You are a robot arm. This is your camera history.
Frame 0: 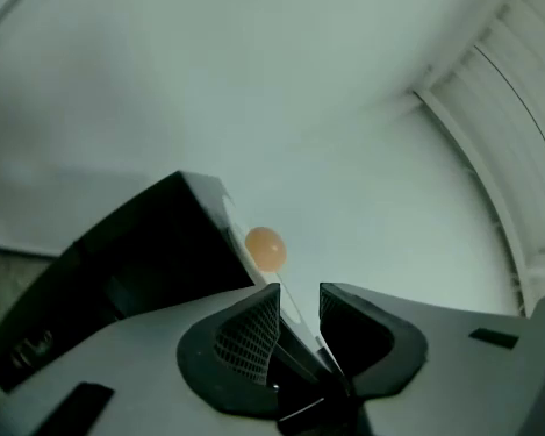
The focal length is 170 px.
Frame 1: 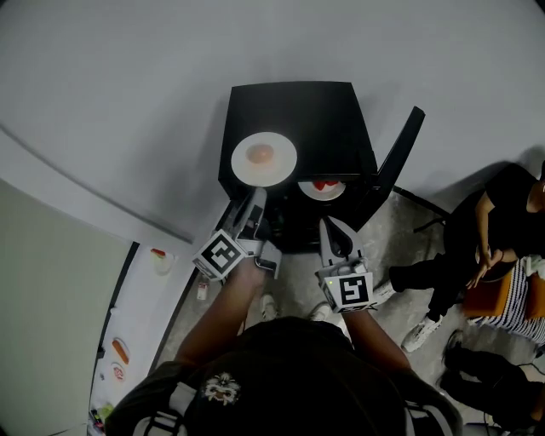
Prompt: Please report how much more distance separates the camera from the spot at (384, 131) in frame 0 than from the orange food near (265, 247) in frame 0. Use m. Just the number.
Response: 0.78

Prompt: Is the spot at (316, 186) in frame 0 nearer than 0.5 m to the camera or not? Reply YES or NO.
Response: NO

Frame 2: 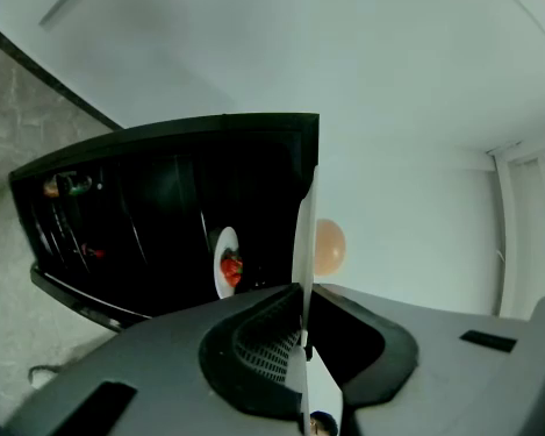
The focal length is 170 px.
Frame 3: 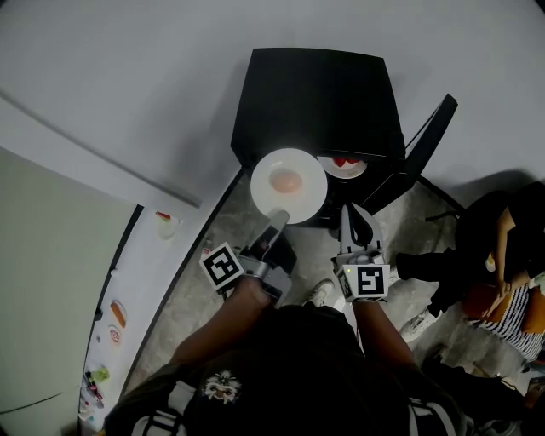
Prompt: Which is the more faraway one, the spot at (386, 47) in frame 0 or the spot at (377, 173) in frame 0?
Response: spot at (377, 173) in frame 0

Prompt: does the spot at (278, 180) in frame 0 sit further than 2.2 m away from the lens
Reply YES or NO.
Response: NO

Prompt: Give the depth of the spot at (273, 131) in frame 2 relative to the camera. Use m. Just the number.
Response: 0.19

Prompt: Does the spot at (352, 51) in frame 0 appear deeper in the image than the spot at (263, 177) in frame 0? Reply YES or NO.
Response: NO

